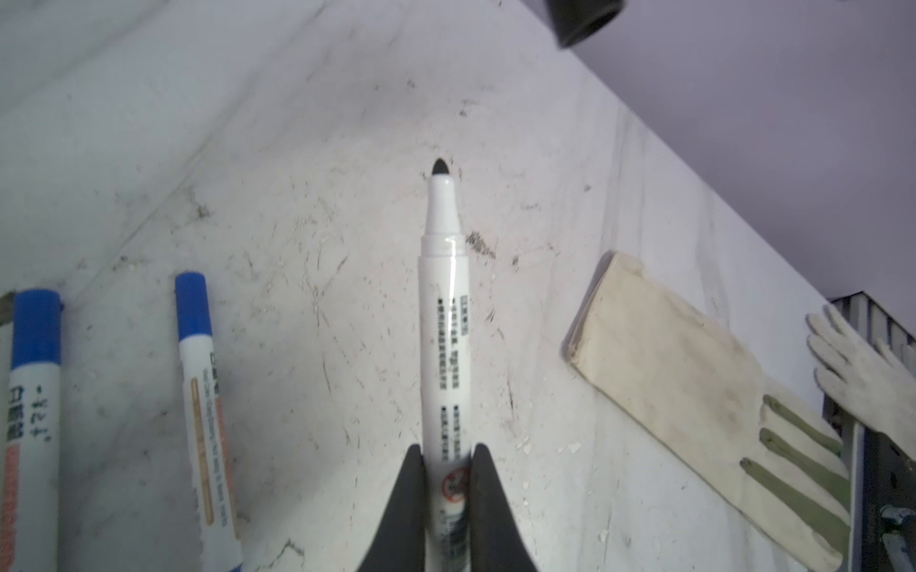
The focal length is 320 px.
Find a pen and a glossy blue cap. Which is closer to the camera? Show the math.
Pen: at (443, 257), depth ≈ 7.8 cm
Glossy blue cap: at (192, 304), depth ≈ 16.6 cm
Comparison: 7.8 < 16.6
Answer: pen
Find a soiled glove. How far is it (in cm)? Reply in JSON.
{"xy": [663, 360], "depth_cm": 26.2}
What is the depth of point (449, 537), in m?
0.081
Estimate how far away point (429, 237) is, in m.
0.079
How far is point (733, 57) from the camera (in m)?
0.394
